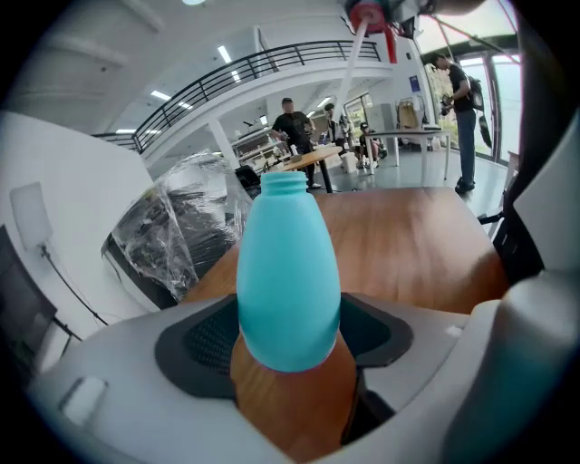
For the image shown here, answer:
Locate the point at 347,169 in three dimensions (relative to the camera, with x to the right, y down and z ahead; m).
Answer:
(1.349, -1.346, 2.891)

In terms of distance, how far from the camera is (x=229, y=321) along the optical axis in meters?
0.064

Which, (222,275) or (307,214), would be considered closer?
(307,214)

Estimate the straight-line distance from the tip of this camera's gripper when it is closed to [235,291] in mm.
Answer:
181

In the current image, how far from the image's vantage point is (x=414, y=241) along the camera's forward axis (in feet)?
0.599

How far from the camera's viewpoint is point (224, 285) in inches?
10.12

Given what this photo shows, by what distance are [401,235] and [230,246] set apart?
0.529 meters

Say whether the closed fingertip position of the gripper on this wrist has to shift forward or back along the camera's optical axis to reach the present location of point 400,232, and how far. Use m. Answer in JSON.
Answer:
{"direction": "forward", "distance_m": 0.100}

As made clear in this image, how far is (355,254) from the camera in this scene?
21.4cm

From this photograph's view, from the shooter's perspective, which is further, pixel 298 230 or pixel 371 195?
pixel 371 195

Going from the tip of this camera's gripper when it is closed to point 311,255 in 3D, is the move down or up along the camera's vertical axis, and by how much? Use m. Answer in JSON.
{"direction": "up", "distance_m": 0.040}

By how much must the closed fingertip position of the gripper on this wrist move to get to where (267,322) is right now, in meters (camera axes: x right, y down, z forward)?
(-0.019, -0.005, -0.049)

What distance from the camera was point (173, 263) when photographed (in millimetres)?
390

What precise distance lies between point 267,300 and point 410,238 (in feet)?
0.837

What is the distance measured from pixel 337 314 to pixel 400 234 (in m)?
0.224

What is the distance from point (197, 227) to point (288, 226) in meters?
0.491

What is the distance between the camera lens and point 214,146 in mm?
3754

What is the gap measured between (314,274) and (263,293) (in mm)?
27

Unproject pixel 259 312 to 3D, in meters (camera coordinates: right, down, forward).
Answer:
(-0.015, 0.044, 0.063)

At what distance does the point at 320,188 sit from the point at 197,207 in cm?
239.6

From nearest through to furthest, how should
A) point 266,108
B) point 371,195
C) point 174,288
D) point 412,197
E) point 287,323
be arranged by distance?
1. point 287,323
2. point 412,197
3. point 371,195
4. point 174,288
5. point 266,108

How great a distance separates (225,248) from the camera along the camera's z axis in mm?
497

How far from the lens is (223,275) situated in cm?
28.5

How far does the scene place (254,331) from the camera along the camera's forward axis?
0.065 m

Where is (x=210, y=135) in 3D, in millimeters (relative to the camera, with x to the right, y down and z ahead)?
(-2282, -2666, 3217)

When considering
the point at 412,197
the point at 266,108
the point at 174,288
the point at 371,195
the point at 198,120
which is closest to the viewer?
the point at 412,197

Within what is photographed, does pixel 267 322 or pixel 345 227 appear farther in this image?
pixel 345 227
